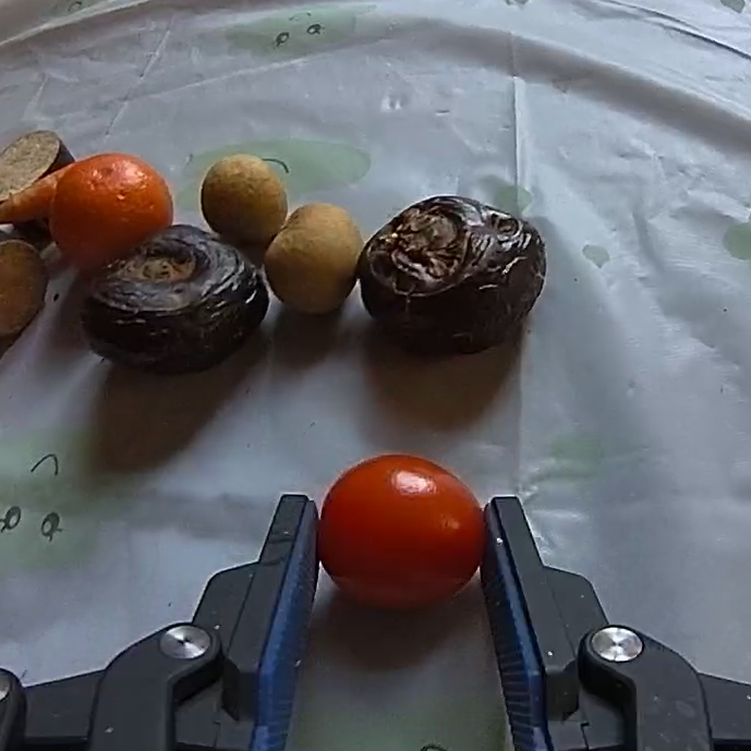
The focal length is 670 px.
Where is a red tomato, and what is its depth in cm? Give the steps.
Location: (402, 530)
Edges: (398, 455), (405, 607)
Size in pixels = sqrt((405 - 398)^2 + (607 - 455)^2) = 152 px
Real size: about 2.7 cm
Distance = focal length * real size / size in pixels = 670 * 2.7 / 152 = 11.9 cm
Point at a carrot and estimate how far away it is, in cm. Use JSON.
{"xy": [26, 203], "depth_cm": 19.5}
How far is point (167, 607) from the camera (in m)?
0.13
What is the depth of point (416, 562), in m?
0.11
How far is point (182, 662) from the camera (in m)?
0.07
